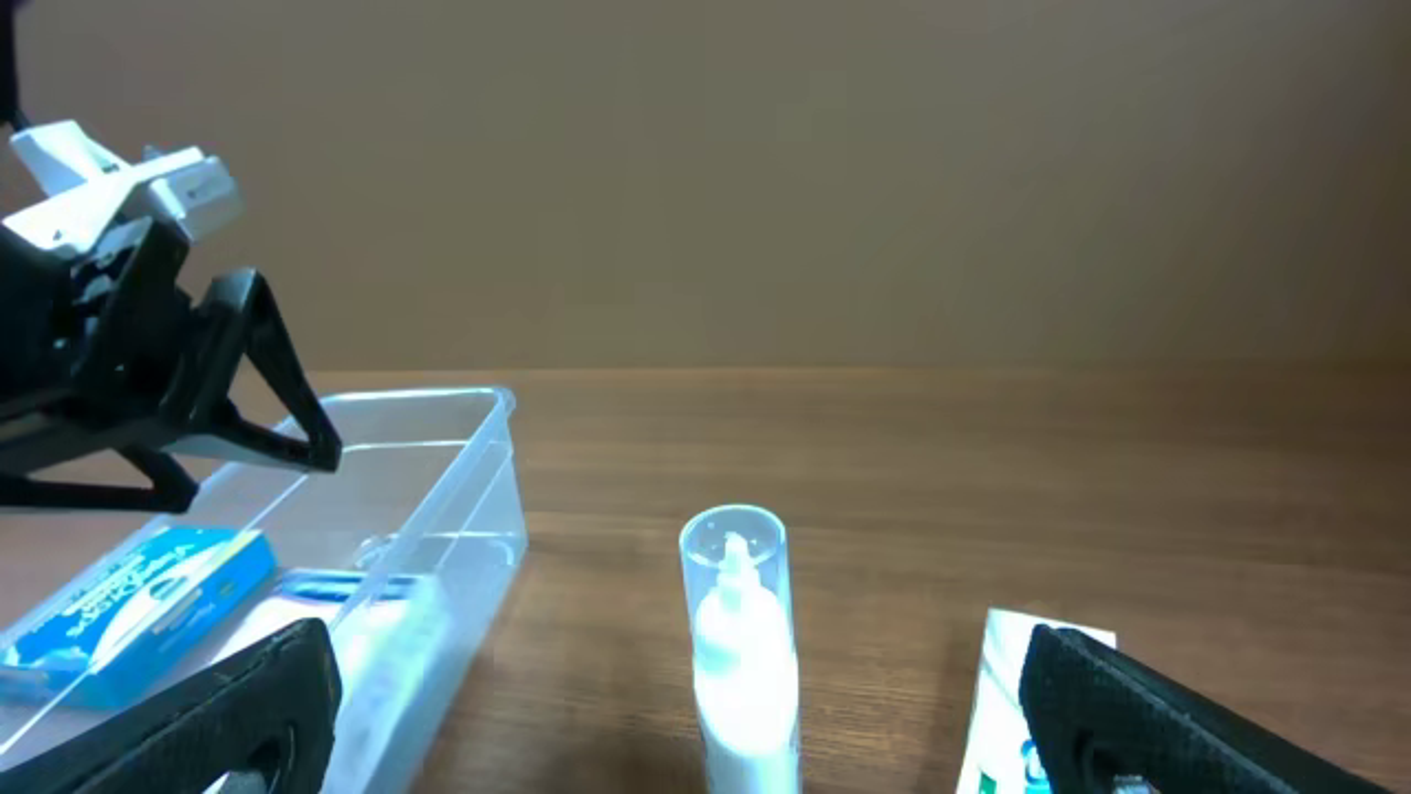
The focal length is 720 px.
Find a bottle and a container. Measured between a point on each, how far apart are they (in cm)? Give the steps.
Bottle: at (733, 537), depth ≈ 19.6 cm
Container: at (408, 541), depth ≈ 27.9 cm
Difference in the image plane ≈ 12.4 cm
Depth difference = 27.9 - 19.6 = 8.3 cm
Distance = sqrt(difference in the image plane^2 + depth difference^2) = sqrt(12.4^2 + 8.3^2) = 14.9 cm
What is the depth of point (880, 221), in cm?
54.4
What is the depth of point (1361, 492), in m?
0.389
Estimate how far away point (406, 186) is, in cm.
62.0
